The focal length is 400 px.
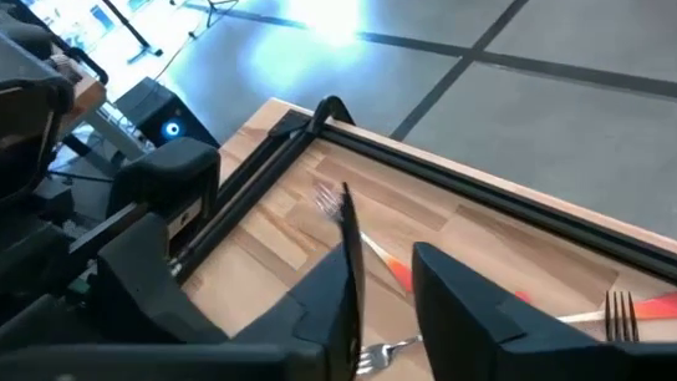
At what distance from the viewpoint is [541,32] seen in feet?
6.025

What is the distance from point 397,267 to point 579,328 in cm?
18.6

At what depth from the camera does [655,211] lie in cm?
116.6

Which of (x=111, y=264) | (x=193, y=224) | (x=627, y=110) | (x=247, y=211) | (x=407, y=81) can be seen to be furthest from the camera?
(x=407, y=81)

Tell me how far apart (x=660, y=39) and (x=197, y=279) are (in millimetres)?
1885

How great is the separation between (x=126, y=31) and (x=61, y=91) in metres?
4.489

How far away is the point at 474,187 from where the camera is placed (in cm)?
45.9

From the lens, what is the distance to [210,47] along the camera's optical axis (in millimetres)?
3450

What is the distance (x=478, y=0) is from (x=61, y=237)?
97.81 inches

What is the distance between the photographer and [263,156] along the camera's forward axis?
664 mm

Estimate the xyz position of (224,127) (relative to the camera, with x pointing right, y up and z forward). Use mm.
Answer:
(-709, 392, 2571)

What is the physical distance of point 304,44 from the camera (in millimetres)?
2768

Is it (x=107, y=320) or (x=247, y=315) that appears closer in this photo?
(x=107, y=320)

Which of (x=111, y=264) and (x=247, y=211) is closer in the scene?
(x=111, y=264)

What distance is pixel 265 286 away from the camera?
522mm

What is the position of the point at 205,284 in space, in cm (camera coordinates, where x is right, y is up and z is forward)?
(-18.5, -13.1, 57.2)

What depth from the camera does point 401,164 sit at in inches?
21.03

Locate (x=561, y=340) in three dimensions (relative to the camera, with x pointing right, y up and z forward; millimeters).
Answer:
(33, -22, 59)

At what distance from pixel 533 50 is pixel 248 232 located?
171.2cm

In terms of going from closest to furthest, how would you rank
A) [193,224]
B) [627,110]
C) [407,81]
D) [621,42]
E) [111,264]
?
[111,264] → [193,224] → [627,110] → [621,42] → [407,81]

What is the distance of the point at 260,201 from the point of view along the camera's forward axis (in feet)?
2.065

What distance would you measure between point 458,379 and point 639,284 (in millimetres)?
360

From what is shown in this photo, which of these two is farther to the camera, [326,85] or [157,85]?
[326,85]
